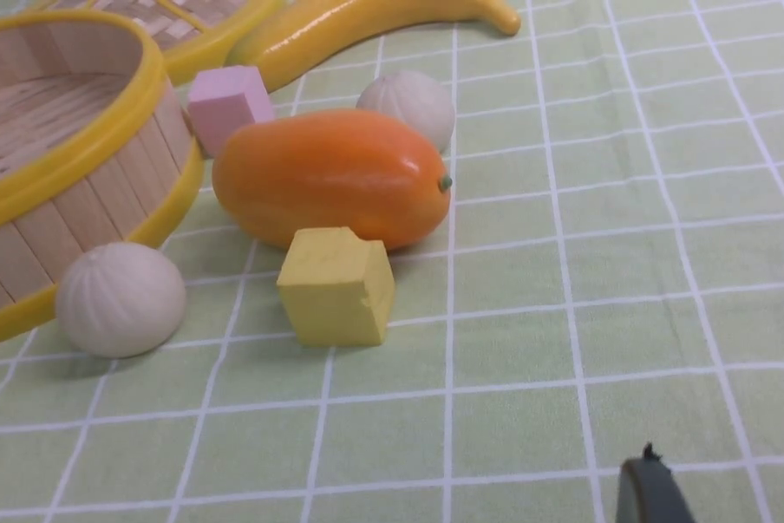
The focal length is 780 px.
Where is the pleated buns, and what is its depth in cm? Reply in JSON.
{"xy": [121, 298], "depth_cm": 31.6}
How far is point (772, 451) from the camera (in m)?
0.24
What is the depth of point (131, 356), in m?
0.33
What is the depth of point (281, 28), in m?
0.48
